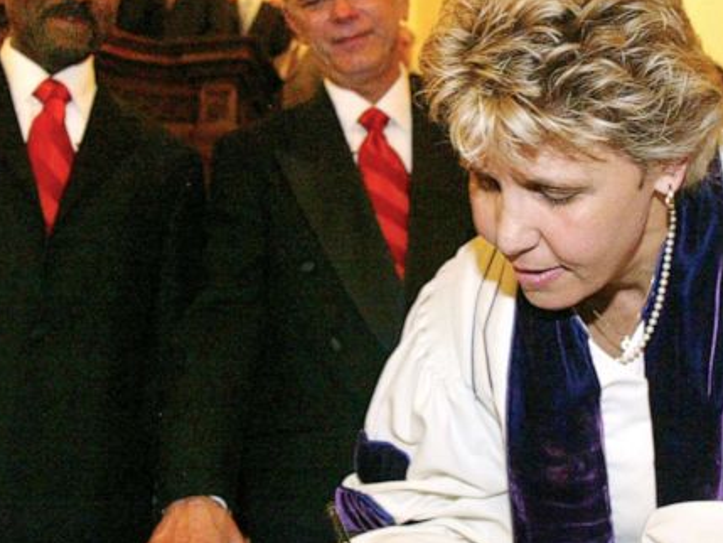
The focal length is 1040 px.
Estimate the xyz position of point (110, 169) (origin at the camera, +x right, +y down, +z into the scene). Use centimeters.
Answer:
(-50, -21, 214)

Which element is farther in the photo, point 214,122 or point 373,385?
point 214,122

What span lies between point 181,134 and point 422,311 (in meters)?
3.33

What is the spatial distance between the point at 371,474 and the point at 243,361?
0.54 meters

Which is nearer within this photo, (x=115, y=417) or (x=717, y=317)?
(x=717, y=317)

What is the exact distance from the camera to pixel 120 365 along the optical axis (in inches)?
80.0

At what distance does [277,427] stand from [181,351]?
236 mm

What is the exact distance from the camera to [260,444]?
6.79 feet

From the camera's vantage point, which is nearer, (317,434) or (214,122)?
(317,434)

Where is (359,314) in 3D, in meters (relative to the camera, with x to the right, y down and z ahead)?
(0.00, 0.08, 2.05)

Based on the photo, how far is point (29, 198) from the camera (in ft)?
6.75

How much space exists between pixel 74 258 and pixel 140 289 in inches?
5.7

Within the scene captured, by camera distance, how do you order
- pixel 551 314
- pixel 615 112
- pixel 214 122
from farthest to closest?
pixel 214 122, pixel 551 314, pixel 615 112

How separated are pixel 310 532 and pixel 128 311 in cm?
55

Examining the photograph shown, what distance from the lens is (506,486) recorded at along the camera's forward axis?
1479 millimetres

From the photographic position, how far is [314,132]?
2.23 m

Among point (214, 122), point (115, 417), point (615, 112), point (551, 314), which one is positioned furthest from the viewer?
point (214, 122)

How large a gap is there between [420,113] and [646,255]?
93cm

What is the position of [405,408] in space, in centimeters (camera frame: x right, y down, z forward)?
(6, 20, 152)

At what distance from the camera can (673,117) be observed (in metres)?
1.26

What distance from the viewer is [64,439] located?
1936 millimetres

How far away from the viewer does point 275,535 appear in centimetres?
197

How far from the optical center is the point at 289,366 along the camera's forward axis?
2.10 metres
